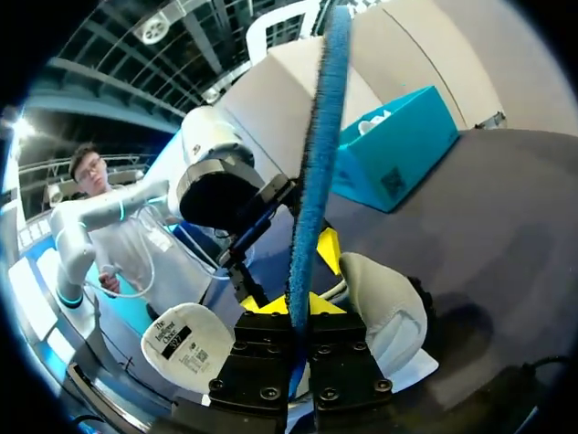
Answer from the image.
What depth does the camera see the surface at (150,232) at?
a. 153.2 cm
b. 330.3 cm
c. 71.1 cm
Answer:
c.
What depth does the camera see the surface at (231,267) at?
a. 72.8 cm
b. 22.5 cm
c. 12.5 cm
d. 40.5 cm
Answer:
b.
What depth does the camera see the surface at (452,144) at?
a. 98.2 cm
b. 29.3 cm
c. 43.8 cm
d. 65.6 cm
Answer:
b.
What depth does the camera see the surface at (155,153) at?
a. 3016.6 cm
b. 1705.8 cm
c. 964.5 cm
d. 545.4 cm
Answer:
d.
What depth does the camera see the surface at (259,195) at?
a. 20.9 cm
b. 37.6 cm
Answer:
a.
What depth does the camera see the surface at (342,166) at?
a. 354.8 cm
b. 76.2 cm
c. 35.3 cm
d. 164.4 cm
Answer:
c.
